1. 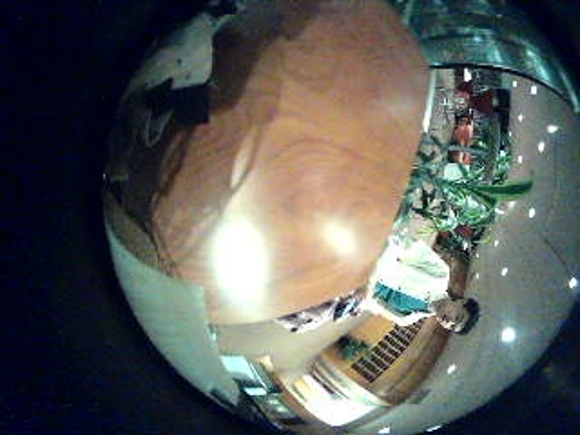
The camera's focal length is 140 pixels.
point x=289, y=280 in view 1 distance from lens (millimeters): 150
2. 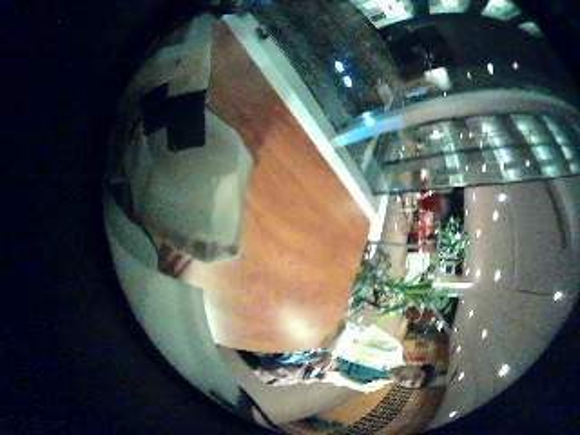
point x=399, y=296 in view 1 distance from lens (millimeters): 581
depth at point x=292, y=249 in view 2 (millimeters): 323
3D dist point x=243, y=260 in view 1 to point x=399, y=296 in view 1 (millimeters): 779
